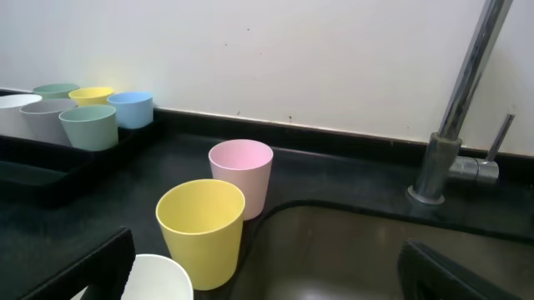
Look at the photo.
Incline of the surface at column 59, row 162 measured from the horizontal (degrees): 88°
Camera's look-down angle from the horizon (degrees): 28°
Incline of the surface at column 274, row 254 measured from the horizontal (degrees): 2°
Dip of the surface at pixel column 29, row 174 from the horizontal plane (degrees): 7°
